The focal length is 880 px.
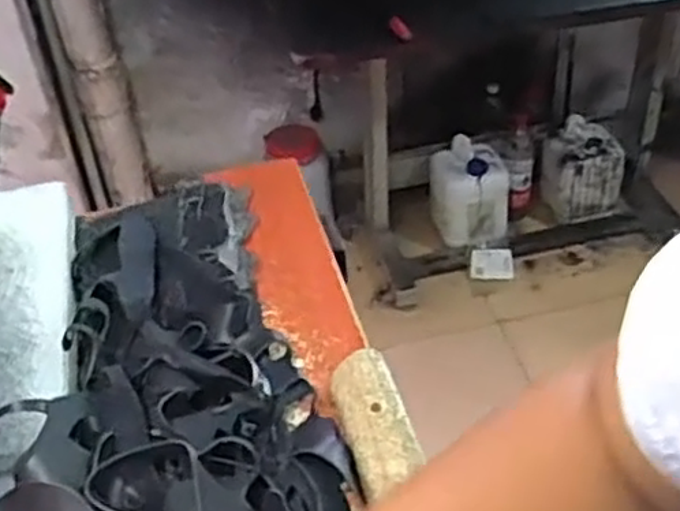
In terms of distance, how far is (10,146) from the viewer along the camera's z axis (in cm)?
202.9

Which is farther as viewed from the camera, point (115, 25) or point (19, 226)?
point (115, 25)

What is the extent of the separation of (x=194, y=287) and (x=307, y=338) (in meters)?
0.114

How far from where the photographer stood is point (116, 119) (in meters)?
2.142

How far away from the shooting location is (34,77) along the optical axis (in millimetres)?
1976

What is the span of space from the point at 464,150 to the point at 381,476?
1.826 meters

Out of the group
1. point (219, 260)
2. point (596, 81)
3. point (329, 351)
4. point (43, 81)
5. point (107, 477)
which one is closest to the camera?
point (107, 477)

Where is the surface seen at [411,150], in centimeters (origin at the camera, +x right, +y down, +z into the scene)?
(20.3, -29.1, 247.6)

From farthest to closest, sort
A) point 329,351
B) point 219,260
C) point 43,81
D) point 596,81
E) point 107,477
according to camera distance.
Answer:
point 596,81 → point 43,81 → point 219,260 → point 329,351 → point 107,477

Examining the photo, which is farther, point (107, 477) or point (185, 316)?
point (185, 316)

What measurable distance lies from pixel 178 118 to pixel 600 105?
4.166ft

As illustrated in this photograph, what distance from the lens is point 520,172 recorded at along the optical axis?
2324mm

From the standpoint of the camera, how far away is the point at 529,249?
7.620 ft

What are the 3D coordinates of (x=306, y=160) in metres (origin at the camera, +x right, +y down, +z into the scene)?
(-0.088, -0.253, 2.392)

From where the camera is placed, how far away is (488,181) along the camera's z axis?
228.7cm

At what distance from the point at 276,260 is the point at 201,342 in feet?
0.464

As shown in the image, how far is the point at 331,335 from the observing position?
2.235 feet

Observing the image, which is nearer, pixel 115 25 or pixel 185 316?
pixel 185 316

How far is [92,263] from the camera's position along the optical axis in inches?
31.13

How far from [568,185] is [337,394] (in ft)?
6.104

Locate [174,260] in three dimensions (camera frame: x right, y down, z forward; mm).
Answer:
(-141, 5, 760)

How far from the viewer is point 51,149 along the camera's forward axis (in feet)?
6.768

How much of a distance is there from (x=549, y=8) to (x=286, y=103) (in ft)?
2.852
